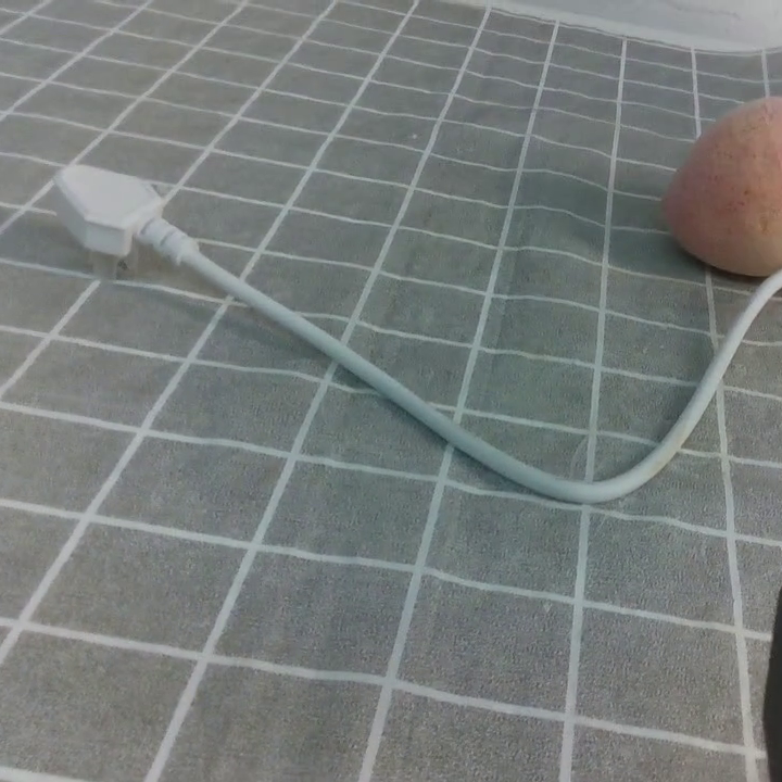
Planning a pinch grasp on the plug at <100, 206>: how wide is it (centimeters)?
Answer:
3 cm.
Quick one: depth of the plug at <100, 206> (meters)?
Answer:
0.34 m.
